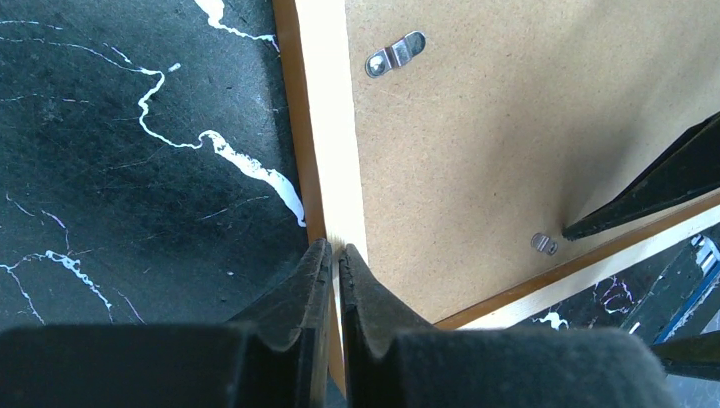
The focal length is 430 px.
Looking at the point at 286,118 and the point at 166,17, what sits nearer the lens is the point at 166,17.
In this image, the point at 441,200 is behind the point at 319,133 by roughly four centimetres.
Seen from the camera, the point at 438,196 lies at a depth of eighteen centimetres.
